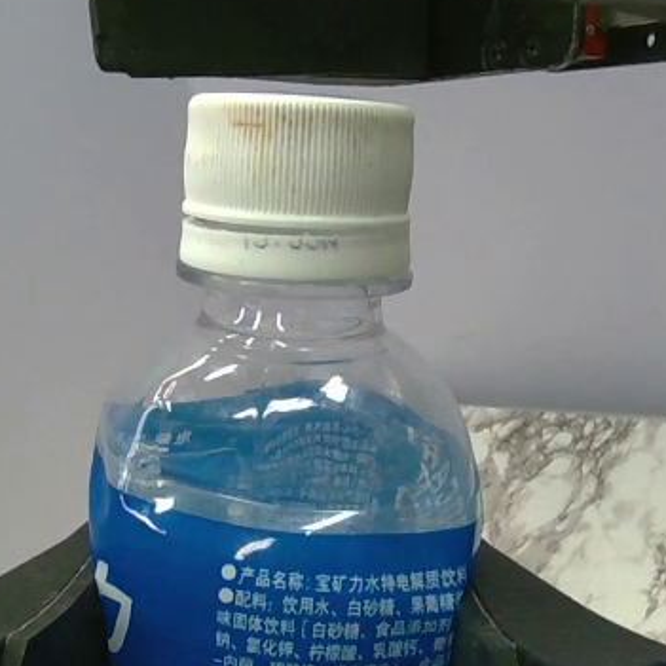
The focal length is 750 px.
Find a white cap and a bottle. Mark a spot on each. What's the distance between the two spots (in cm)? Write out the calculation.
White cap: pixel (298, 179), depth ≈ 8.9 cm
Bottle: pixel (285, 496), depth ≈ 9.0 cm
Difference in the image plane ≈ 3.8 cm
Depth difference = 9.0 - 8.9 = 0.1 cm
Total distance = √(difference in the image plane² + depth difference²) = √(3.8² + 0.1²) = 3.8 cm
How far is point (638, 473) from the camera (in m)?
0.754
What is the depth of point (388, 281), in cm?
9.9
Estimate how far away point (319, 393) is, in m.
0.096
